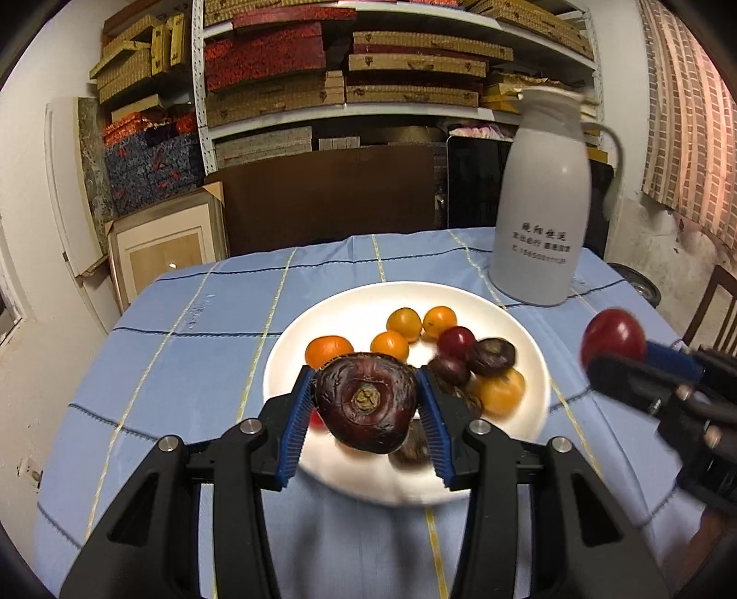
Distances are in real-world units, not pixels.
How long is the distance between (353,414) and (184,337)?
337 millimetres

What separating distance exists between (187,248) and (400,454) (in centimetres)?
111.6

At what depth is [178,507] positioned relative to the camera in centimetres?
4.6

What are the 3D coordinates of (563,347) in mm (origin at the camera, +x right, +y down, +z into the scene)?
(241, 53, 279)

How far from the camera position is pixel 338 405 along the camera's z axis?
0.341 feet

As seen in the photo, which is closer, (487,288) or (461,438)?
(461,438)

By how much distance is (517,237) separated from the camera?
0.328 meters

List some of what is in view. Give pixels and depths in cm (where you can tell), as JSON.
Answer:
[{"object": "wooden chair", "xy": [700, 309]}, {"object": "white plate", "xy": [295, 350], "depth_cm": 27.5}, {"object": "blue checked cloth", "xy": [184, 350], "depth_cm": 31.2}, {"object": "dark purple-brown water chestnut", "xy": [365, 400]}, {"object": "tall white thermos jug", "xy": [541, 202], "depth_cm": 28.4}, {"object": "red fruit", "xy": [454, 342], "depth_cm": 24.9}]

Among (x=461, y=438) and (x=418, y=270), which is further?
(x=418, y=270)

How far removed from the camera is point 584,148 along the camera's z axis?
241 millimetres

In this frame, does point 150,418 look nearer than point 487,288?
Yes

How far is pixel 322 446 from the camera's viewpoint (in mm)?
200

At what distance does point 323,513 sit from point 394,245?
44.6 cm

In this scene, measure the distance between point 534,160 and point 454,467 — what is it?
0.354m

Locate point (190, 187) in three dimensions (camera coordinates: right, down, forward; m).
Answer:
(-0.745, -0.499, 0.980)

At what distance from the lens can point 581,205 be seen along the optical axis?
27.0cm

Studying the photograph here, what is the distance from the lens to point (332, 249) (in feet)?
1.692

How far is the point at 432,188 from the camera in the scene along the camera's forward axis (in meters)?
1.042
